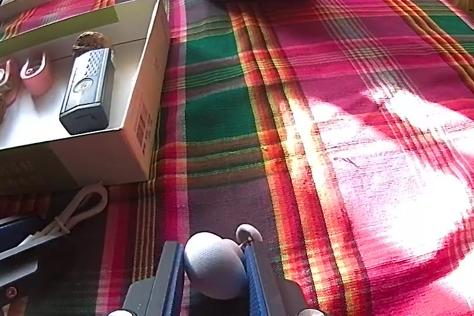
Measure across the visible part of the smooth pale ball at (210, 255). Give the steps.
True size: about 2.4 cm
Edges: (204, 232), (223, 299)
Size in pixels = sqrt((223 - 204)^2 + (299 - 232)^2) = 70 px
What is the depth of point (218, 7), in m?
0.278
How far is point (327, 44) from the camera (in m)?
0.218
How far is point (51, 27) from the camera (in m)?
0.243
